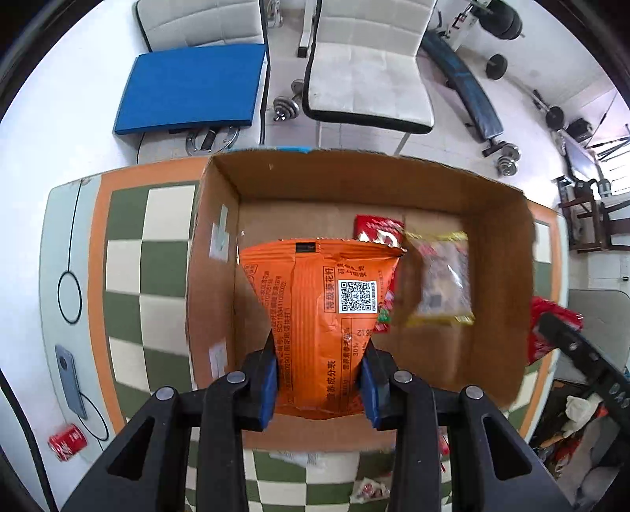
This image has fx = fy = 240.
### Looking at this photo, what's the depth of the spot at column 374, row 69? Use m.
0.659

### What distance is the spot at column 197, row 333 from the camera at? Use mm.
165

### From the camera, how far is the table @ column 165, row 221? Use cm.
26.1

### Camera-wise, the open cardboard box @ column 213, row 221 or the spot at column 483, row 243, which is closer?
open cardboard box @ column 213, row 221

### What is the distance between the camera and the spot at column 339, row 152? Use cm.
17.5

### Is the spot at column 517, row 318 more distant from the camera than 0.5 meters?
nope

